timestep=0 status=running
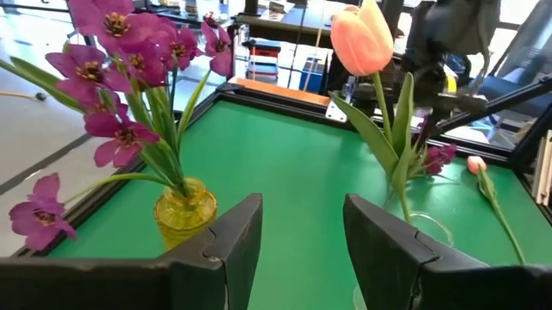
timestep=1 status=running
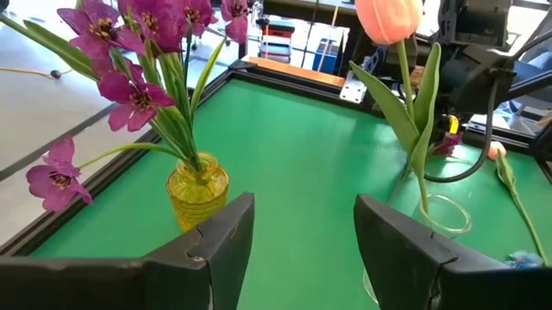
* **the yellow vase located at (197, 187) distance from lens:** 31.5cm
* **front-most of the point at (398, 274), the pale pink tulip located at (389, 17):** the point at (398, 274)
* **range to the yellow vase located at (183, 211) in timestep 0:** 31.5cm
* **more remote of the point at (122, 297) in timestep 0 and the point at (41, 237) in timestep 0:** the point at (41, 237) in timestep 0
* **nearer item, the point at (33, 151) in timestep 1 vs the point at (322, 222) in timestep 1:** the point at (322, 222) in timestep 1
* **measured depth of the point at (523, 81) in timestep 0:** 219.1cm
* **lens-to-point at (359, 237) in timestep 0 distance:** 8.7cm
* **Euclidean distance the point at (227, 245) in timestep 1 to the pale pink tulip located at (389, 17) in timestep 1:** 16.5cm
